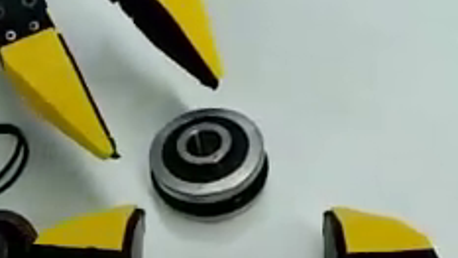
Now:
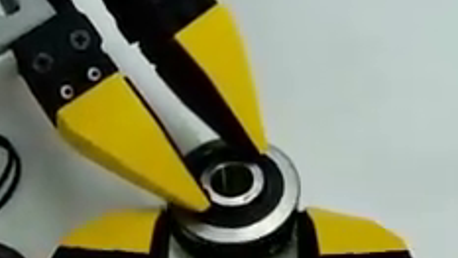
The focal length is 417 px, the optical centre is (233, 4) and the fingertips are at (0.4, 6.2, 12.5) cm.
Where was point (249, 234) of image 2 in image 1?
[215, 187]
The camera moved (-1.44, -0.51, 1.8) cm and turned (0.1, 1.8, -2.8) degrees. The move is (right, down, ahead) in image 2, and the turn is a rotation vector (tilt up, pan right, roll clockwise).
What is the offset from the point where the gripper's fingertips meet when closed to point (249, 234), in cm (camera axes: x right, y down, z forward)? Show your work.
Same point in image 1: (215, 187)
Lens distortion: too large to triangulate
Depth ≈ 10.4 cm
Right of the camera ≈ 0.5 cm
Down from the camera ≈ 6.4 cm
From the fingertips = (right, down, depth) - fingertips = (0.5, 6.4, 10.4) - (0.4, 6.2, 12.5) = (0.1, 0.2, -2.1) cm
Between the fingers? yes
